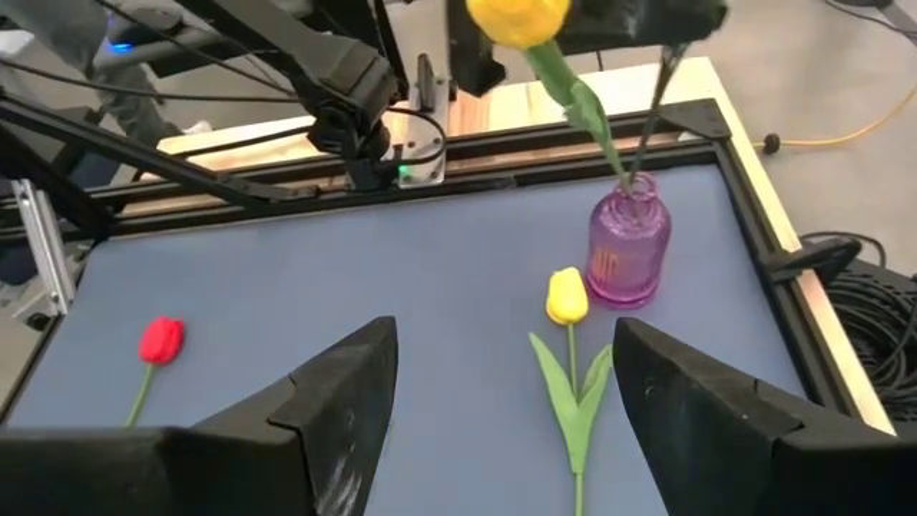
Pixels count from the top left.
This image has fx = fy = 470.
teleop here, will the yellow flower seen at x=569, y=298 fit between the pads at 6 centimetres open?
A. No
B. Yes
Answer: B.
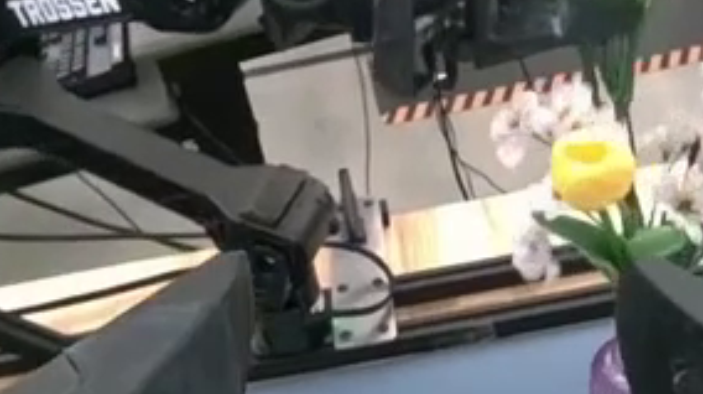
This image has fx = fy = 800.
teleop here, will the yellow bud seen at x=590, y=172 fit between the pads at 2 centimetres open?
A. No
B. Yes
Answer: A.
